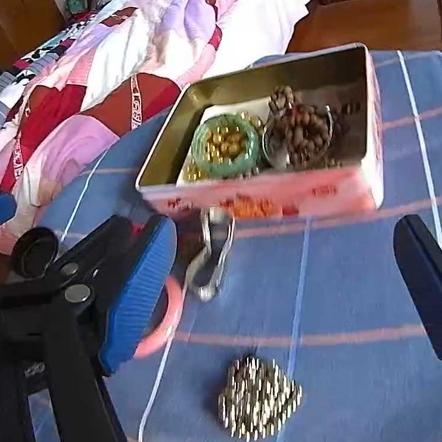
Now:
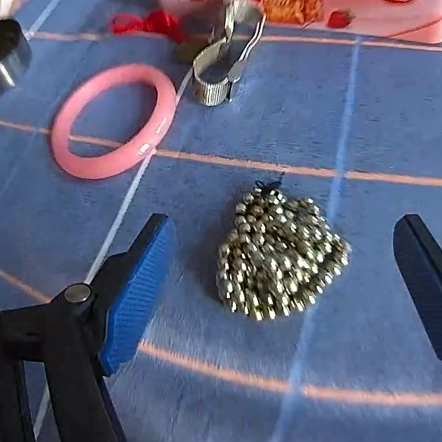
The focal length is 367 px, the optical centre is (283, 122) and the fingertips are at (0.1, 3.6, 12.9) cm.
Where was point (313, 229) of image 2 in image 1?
[276, 384]
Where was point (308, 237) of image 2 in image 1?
[273, 390]
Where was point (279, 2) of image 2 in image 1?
[242, 206]
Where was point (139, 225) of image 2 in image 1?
[170, 388]
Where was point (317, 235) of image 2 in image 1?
[279, 388]
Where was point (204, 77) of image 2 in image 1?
[195, 281]
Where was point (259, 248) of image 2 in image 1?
[242, 399]
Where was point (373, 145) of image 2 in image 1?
[319, 314]
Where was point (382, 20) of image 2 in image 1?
[320, 206]
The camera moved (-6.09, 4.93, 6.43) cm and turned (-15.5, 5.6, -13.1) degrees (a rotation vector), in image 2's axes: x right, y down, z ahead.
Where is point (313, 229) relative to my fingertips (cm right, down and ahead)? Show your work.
Same point in image 1: (276, 384)
Lens distortion: too large to triangulate
Depth: about 13.3 cm
Right of the camera = (x - centre x) * depth / focal length = (313 - 283) * 13.3 / 367 = 1.1 cm
Down from the camera = (y - centre y) * depth / focal length = (229 - 122) * 13.3 / 367 = 3.9 cm
Offset = (right, down, depth) - fingertips = (1.1, 3.9, 13.3) - (0.1, 3.6, 12.9) = (1.0, 0.3, 0.4) cm
Between the fingers? yes
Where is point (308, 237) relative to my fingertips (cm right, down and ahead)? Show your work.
Same point in image 1: (273, 390)
Lens distortion: too large to triangulate
Depth: about 13.0 cm
Right of the camera = (x - centre x) * depth / focal length = (308 - 283) * 13.0 / 367 = 0.9 cm
Down from the camera = (y - centre y) * depth / focal length = (237 - 122) * 13.0 / 367 = 4.1 cm
Offset = (right, down, depth) - fingertips = (0.9, 4.1, 13.0) - (0.1, 3.6, 12.9) = (0.8, 0.5, 0.1) cm
Between the fingers? yes
